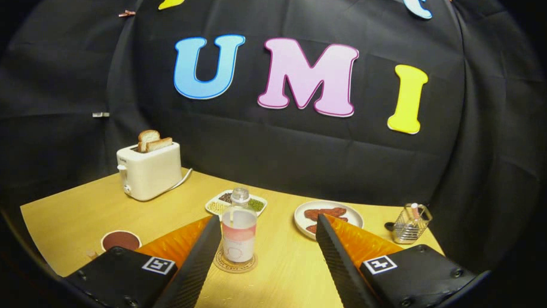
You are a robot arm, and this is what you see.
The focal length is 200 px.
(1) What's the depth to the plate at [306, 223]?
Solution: 20 in
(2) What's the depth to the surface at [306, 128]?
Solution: 27 in
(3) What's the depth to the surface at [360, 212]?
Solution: 23 in
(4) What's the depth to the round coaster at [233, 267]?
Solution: 12 in
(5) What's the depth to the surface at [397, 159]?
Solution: 26 in
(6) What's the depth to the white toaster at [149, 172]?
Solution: 19 in
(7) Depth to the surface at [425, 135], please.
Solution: 24 in
